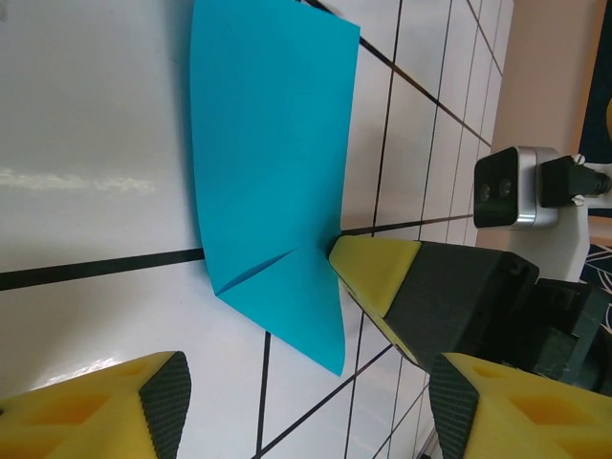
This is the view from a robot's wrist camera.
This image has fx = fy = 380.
Please estimate the fingertips' distance from the part-folded teal sheet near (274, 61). A rough figure will do.
About 4 in.
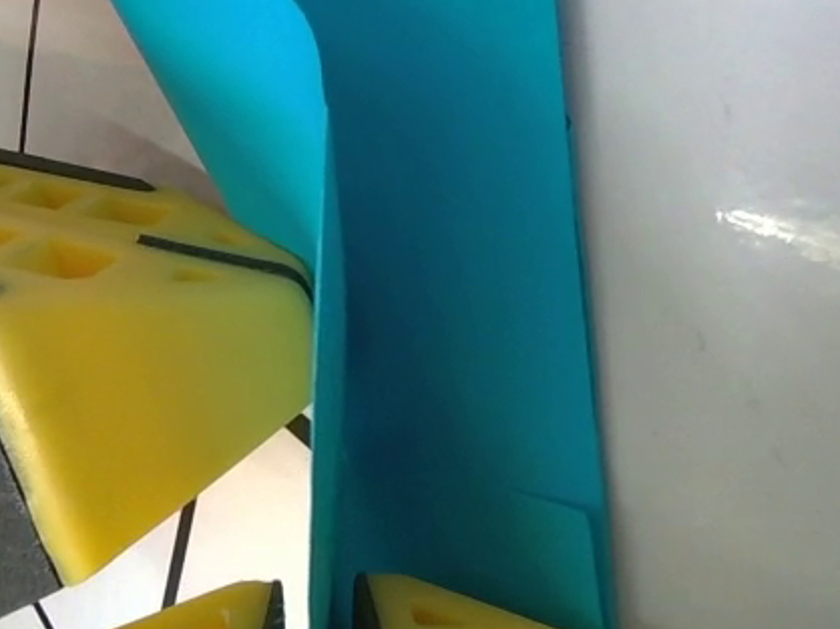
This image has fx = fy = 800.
Please estimate the fingertips' distance from the teal paper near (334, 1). A rough figure will do.
About 3 in.
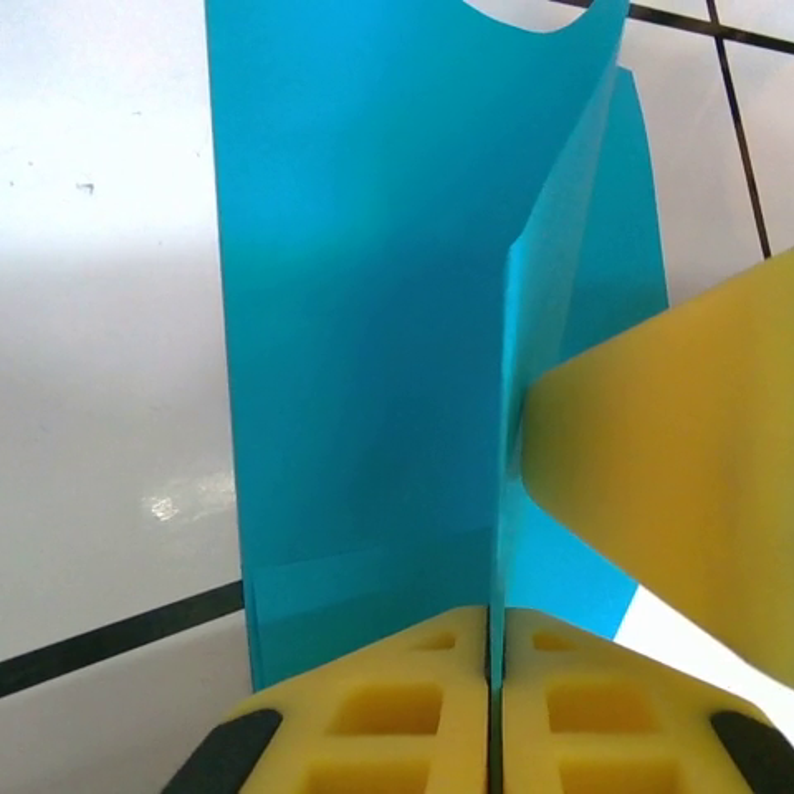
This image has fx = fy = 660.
Please estimate the fingertips' distance from the part-folded teal sheet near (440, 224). A rough figure will do.
About 3 in.
